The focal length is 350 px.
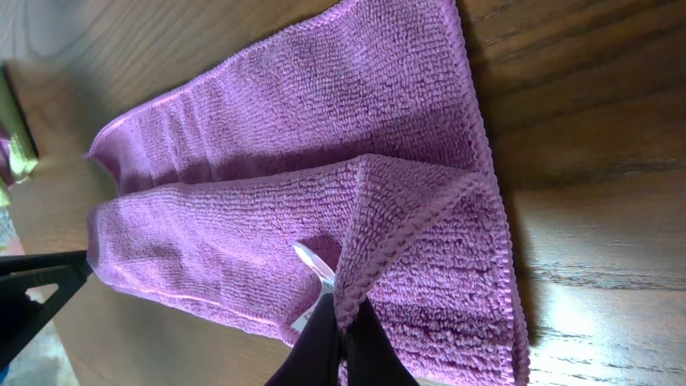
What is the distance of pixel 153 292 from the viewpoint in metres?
0.23

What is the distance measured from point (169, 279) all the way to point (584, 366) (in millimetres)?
211

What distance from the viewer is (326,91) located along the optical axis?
0.411 feet

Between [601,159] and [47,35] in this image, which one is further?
[47,35]

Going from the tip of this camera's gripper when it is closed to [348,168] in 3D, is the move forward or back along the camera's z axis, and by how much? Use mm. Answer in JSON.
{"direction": "forward", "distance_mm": 20}

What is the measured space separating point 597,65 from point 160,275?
0.779ft

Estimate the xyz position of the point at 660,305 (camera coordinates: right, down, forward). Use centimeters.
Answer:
(8.0, 2.8, 8.6)

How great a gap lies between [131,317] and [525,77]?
43.8cm

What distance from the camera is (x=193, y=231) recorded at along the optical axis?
185 mm

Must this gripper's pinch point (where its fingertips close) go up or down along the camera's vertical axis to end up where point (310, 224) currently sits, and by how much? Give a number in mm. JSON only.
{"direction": "up", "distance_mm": 22}

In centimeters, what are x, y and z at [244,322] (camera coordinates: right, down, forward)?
(-4.9, 6.8, 17.9)

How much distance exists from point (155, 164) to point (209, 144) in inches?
2.66

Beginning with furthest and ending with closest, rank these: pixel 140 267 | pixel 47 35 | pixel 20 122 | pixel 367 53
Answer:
pixel 20 122
pixel 47 35
pixel 140 267
pixel 367 53

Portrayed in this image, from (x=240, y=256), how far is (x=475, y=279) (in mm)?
111

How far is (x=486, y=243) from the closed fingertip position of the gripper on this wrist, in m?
0.05

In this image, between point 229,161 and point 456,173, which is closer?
point 456,173

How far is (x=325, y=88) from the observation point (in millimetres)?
125

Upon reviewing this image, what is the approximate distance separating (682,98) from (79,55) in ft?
1.15

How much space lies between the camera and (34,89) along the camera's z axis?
14.55 inches

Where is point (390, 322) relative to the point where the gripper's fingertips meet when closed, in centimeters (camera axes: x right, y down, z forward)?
(1.8, 1.1, 2.8)

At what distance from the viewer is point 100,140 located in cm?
26.8

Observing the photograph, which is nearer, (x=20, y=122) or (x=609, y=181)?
(x=609, y=181)

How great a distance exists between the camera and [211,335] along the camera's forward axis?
0.26 m

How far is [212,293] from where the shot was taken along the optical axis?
19.2 cm

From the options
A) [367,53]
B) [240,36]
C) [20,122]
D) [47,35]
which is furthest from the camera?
[20,122]

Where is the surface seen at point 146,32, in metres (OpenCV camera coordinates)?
(-0.112, -0.092, 0.200)

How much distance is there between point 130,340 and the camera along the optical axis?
411 mm
